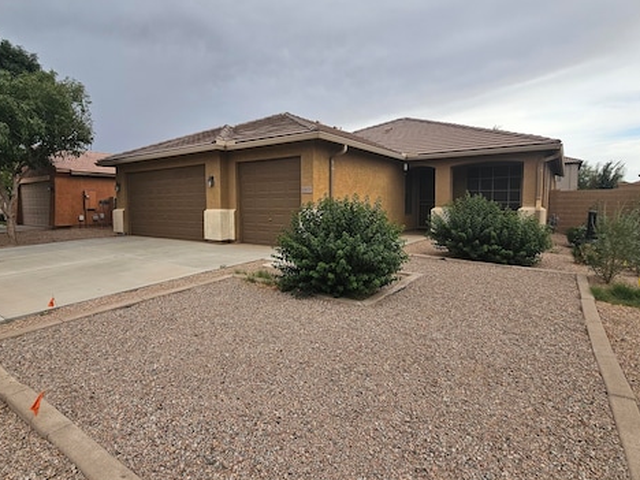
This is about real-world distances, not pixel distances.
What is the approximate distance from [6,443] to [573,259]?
424 inches

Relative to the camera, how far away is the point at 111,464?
2.25 m

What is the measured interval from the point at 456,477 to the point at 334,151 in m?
9.90

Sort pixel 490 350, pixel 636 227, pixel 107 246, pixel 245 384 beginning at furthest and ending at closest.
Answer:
1. pixel 107 246
2. pixel 636 227
3. pixel 490 350
4. pixel 245 384

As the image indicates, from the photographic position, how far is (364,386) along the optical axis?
10.3 ft

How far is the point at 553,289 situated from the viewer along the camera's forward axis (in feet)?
21.0

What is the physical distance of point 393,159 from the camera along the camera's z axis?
48.0 feet

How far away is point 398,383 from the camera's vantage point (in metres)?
3.19

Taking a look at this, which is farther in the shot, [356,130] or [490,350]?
[356,130]

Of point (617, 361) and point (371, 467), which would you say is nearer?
point (371, 467)

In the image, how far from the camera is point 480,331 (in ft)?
14.5

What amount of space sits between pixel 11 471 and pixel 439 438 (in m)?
2.57

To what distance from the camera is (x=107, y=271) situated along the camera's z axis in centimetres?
806

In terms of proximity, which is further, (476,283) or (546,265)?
(546,265)

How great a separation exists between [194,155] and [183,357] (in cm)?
1020

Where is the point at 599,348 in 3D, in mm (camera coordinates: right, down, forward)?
(2790, 1074, 3956)

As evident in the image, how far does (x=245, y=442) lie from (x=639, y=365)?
3610mm

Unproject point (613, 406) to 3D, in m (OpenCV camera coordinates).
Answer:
(2.12, 1.20, 2.87)

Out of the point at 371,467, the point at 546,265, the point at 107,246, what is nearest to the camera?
the point at 371,467

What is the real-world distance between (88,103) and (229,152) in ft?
20.1

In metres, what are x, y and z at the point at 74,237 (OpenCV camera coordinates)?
(-9.73, -0.12, 15.08)

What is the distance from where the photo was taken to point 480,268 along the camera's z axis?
26.5ft

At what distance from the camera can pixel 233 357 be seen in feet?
12.2
